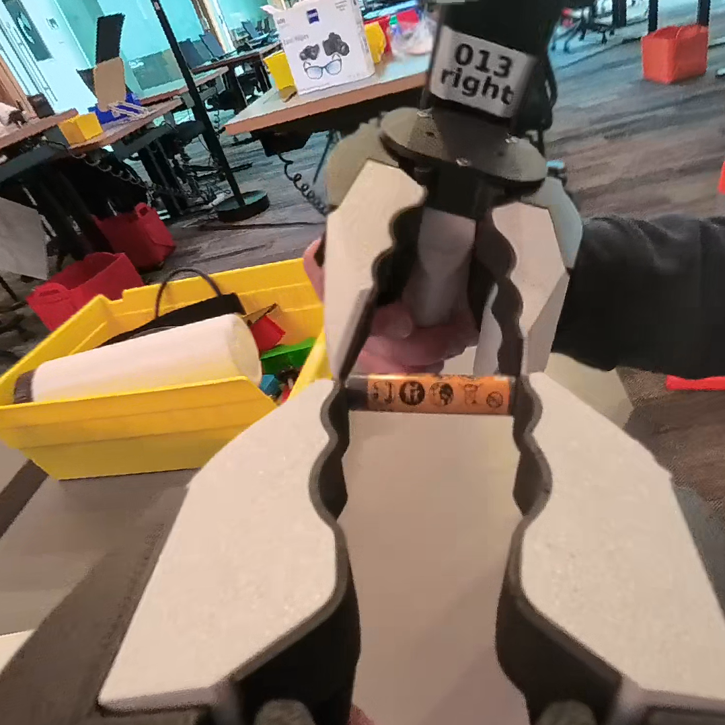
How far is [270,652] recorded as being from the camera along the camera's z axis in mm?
64

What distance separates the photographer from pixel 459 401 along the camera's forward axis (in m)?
0.136

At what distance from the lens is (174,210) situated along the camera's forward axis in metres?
4.380

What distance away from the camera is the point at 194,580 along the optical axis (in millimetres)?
75

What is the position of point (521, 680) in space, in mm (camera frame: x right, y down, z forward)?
(22, 44, 68)

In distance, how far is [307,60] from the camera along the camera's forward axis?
1842 millimetres

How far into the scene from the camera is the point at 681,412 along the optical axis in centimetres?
128.8

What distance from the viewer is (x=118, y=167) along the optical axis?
11.686 feet

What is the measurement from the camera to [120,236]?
3.492 meters

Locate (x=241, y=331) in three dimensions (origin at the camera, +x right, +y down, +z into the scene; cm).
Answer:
(-10.7, -2.4, 52.7)

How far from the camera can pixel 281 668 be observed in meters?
0.064

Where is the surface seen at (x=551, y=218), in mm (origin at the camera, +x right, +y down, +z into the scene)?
(75, -55, 212)
